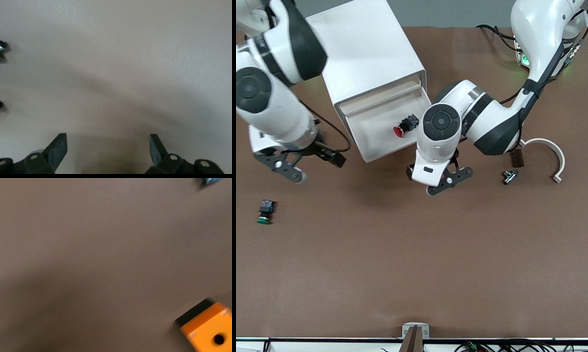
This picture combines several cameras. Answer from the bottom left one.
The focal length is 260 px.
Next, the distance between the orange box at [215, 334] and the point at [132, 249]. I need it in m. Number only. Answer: 0.188
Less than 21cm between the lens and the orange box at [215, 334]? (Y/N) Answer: N.
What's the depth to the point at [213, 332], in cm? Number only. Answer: 41.3
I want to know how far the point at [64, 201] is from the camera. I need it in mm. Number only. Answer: 417
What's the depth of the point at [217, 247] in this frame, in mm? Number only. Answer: 457
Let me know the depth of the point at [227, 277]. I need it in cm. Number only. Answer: 46.8
